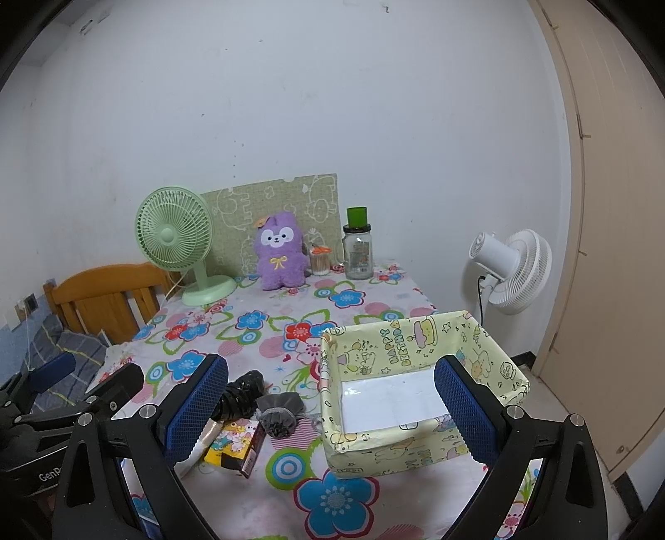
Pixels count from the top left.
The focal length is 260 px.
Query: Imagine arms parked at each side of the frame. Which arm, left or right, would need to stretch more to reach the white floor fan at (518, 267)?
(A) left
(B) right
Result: A
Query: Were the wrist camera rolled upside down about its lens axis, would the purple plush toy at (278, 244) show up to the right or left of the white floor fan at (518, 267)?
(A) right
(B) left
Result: A
